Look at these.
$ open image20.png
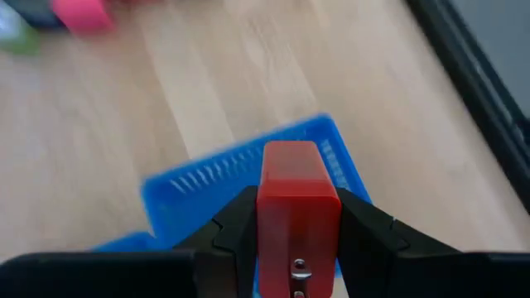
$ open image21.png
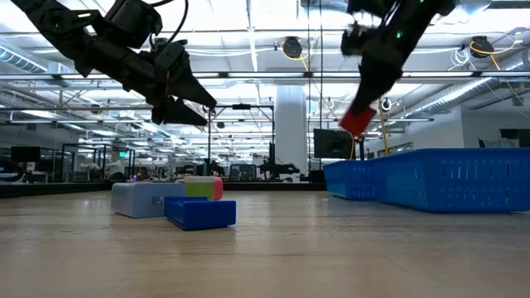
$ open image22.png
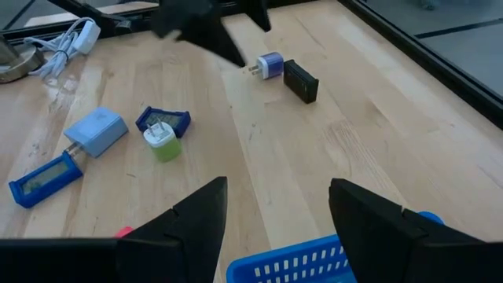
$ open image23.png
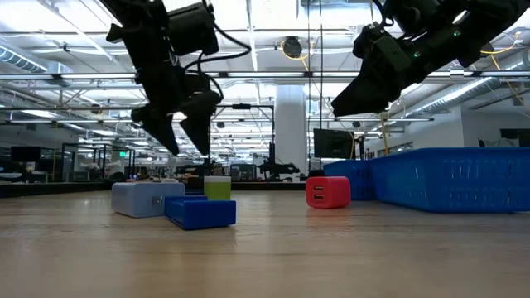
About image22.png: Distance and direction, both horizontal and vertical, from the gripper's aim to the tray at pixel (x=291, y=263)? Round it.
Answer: right by 2 centimetres / down by 9 centimetres
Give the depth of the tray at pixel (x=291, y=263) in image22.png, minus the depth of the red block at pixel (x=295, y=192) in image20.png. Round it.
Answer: 9 centimetres
